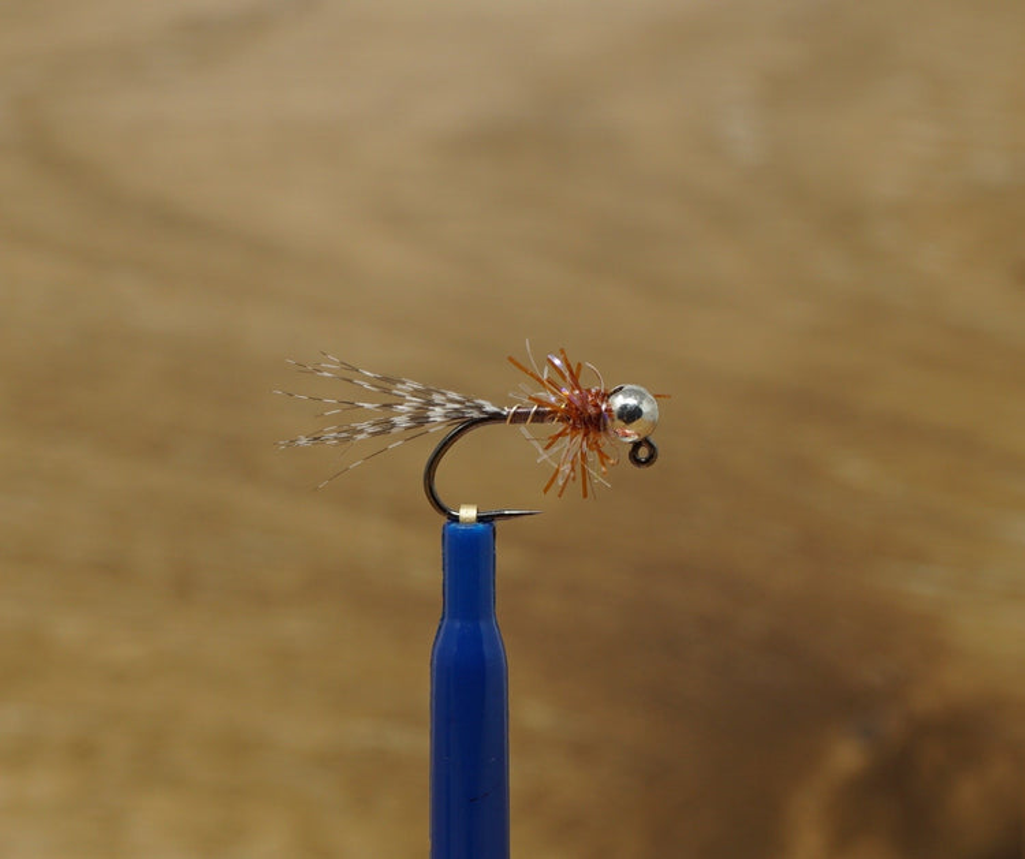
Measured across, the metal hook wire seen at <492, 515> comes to 0.2 inches.
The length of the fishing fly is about 0.8 inches.
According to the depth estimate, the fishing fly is 3.6 inches from the camera.
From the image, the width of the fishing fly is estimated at 0.4 inches.
